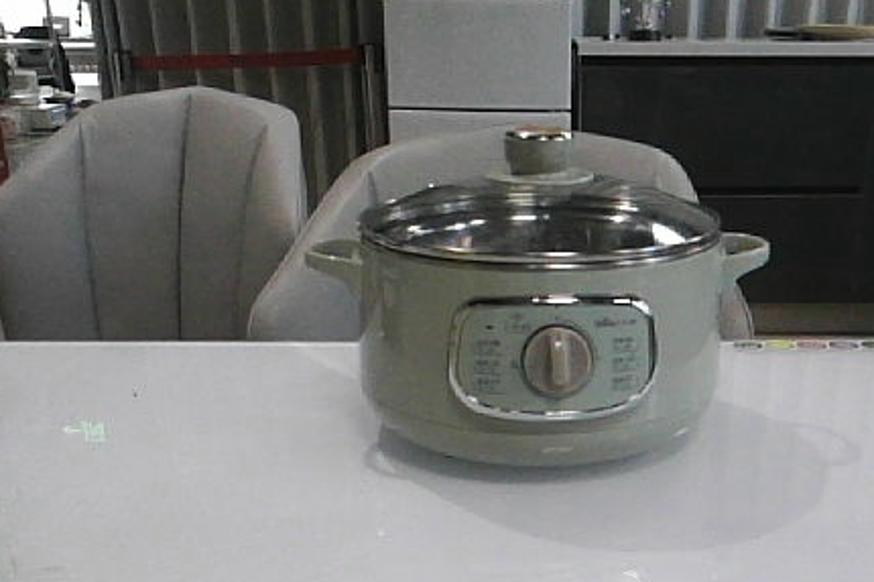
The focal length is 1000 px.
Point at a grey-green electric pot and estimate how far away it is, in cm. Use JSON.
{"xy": [541, 298], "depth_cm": 56.1}
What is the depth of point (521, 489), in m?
0.61
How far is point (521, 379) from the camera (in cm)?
57.1
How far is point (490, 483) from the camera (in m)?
0.62
